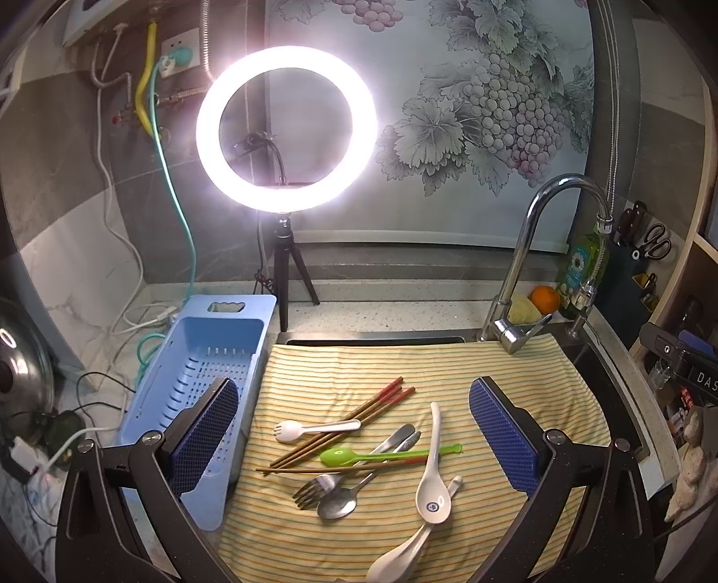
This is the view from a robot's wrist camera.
Input: Who's closer to the camera, the striped cloth at (448, 368) or the white spork at (314, 428)?
Output: the white spork
Input: Verify: the tripod at (282, 263) has smaller depth from the camera than the green spoon at (359, 456). Return a boolean.
Output: false
Input: need distance the metal fork at (321, 487) to the empty blue slotted basket at (202, 359)
Give it in cm. Roughly is fine. Spell it out.
Output: thirty-two centimetres
Input: Quick one: depth of the empty blue slotted basket at (202, 359), in cm? Roughly is fine. Spell it out.
Output: forty-four centimetres
Input: The point at (516, 400) vs the metal fork at (321, 487): how much deeper into the scene is the first, in cm? Roughly is fine. Spell it out.
Output: nine centimetres
